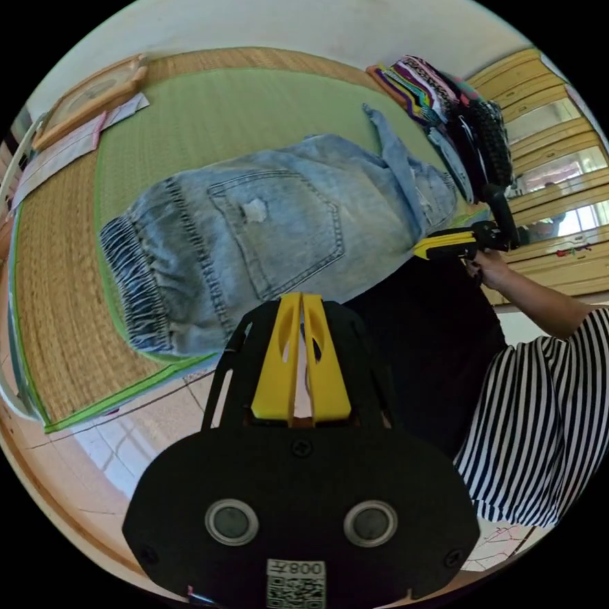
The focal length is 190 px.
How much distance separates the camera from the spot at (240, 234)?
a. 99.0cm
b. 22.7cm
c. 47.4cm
b
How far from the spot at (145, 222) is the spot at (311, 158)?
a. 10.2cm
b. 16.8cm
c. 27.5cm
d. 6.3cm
c
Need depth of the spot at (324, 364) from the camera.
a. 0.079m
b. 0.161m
a
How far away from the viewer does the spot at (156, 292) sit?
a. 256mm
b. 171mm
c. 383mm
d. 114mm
b
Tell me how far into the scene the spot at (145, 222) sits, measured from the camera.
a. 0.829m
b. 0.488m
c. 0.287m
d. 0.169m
d
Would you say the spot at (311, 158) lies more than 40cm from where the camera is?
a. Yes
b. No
b
